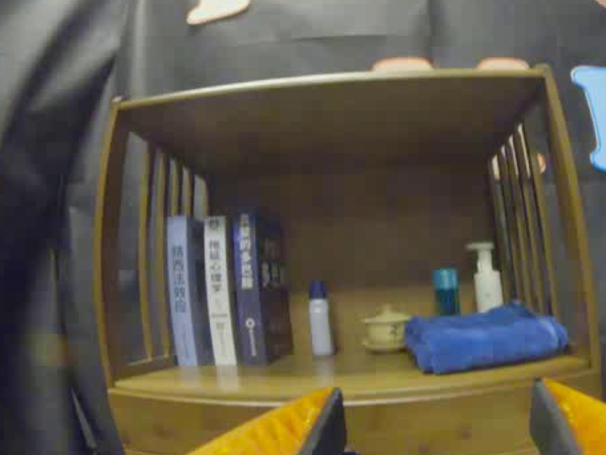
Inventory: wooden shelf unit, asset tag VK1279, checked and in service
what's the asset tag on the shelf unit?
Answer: VK1279
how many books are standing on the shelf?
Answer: three
Find the distance between the folded blue towel seen at (x=484, y=337) and the camera.
Answer: 44 cm.
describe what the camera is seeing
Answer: A wooden shelf against a dark backdrop holds upright books, a few bottles, a small lidded pot and a blue towel, with orange and black gripper fingers at the bottom edge.
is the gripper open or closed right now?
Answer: The gripper is open.
Length of the straight line joining the small bowl seen at (x=384, y=329) and the pump bottle seen at (x=484, y=276)?
Answer: 19 cm.
